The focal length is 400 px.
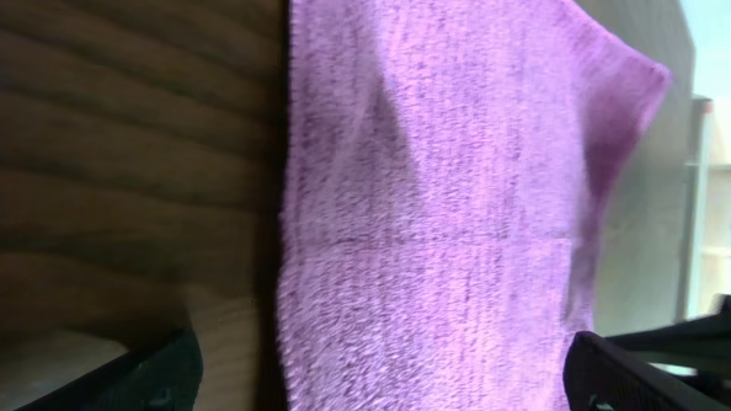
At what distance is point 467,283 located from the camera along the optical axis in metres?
0.19

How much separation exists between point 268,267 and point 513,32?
0.17 meters

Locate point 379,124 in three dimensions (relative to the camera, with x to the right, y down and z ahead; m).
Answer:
(0.005, -0.028, 0.141)

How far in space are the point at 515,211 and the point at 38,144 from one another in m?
0.20

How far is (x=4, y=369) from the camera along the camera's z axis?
76 millimetres

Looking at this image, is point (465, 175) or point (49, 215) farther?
point (465, 175)

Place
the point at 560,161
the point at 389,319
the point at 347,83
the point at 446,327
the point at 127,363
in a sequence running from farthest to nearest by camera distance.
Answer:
the point at 560,161 → the point at 446,327 → the point at 389,319 → the point at 347,83 → the point at 127,363

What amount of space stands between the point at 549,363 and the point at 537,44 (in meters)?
0.21

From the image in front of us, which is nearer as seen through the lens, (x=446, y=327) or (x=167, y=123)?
(x=167, y=123)

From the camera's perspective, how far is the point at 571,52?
0.837 ft

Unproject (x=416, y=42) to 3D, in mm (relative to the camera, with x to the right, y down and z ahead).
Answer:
(20, -62, 152)

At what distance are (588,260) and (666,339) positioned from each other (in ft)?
0.30

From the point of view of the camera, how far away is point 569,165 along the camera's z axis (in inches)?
10.55

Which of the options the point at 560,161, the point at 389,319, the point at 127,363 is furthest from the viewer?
the point at 560,161

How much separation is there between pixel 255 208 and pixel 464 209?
0.342 ft

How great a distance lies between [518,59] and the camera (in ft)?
0.69

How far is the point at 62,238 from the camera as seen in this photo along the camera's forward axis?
0.264 feet

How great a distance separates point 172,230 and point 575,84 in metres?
0.27

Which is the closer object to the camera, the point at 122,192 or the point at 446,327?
the point at 122,192

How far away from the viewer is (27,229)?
0.08 metres

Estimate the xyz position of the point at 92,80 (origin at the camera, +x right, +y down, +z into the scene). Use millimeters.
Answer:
(-55, -25, 82)

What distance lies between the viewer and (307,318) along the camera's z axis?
12.4 cm

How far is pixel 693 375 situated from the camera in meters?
0.23
